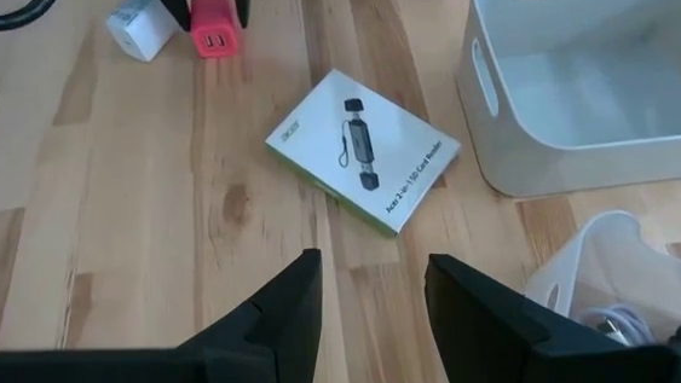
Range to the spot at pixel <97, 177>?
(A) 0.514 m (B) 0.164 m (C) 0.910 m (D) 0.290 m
D

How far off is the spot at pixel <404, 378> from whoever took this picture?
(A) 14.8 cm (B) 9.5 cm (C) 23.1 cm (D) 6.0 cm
C

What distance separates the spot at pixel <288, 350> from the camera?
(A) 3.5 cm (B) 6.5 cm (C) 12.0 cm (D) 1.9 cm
B

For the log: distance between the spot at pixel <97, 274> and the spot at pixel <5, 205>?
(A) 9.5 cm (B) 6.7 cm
A

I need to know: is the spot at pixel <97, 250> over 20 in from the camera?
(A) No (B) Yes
A

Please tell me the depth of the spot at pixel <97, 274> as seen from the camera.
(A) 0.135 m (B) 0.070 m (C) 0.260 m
C

